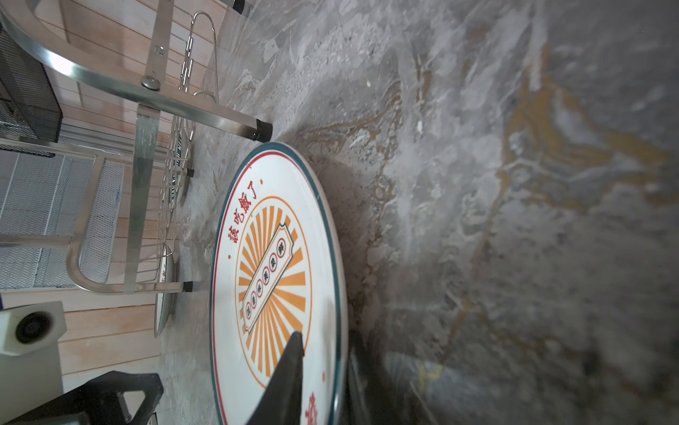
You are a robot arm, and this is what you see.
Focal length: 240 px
The point at (64,90) is how far from the camera? A rough figure will do. Reply in plain English.

The z-distance from the camera to the point at (64,90) is 58 cm.

Range to the point at (600,45)? A rough figure will do. Reply in plain English.

The image puts the point at (600,45) at a depth of 5 cm.

Is the point at (389,225) further away from the camera than the point at (74,273)?

No.

Does the camera see the point at (386,109) at a greater distance than the point at (351,386)?

Yes.

Depth estimate for the point at (559,271), please. A rough figure will do. Reply in plain English.

The point at (559,271) appears at a camera distance of 5 cm.

dist the point at (74,273) to the point at (600,45)? A rough figure will do. Reply in plain English.

Taking depth into account, the point at (74,273) and the point at (600,45) are 50 cm apart.

What's the straight distance from the point at (559,271) over to the point at (389,225)? A rough figure will do. Reply in plain English.

The straight-line distance between the point at (559,271) and the point at (389,225) is 5 cm.

Measure how far the point at (64,90) and the point at (386,109) are from each other. A rough figure will do. Reply in plain English.

A string stretched from the point at (64,90) to the point at (386,109) would measure 85 cm.

